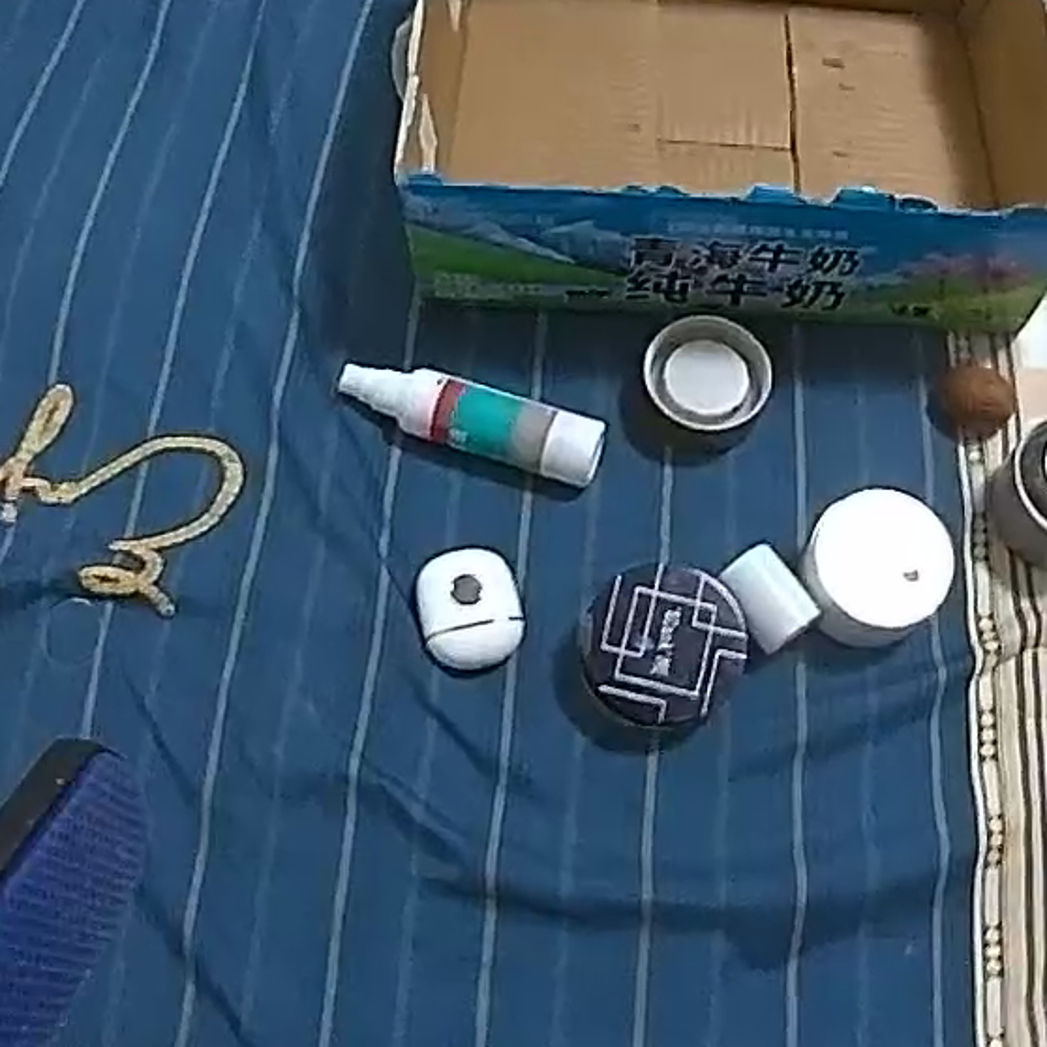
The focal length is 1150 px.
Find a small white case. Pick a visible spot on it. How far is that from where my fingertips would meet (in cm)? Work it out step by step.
Where the fingertips would meet: pixel (614, 707), depth ≈ 13.1 cm
Small white case: pixel (466, 610), depth ≈ 50.4 cm
Forward = object depth - fingertip depth = 50.4 - 13.1 = 37.3 cm
Right of the fingertips ≈ -6.7 cm
Down from the fingertips ≈ 5.5 cm
Straight-line distance = √(forward² + right² + down²) = √(37.3² + (-6.7)² + 5.5²) = 38.3 cm
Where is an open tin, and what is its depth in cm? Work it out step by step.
Pixel: (710, 378)
Edges: (642, 375), (772, 375)
Span in pixels = 772 - 642 = 130 px
Real span ≈ 6.5 cm
Depth = focal length × real span / span in pixels = 1150 × 6.5 / 130 = 57.5 cm
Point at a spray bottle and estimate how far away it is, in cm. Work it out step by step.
Pixel: (475, 423)
Edges: (338, 379), (599, 458)
Span in pixels = √((599 - 338)² + (458 - 379)²) = 273 px
Real span ≈ 13.6 cm
Depth = focal length × real span / span in pixels = 1150 × 13.6 / 273 = 57.3 cm
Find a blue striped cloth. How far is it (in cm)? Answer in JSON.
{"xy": [8, 259], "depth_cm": 57.8}
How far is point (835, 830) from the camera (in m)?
0.48
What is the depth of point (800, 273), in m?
0.56
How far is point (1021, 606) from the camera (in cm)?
53.5
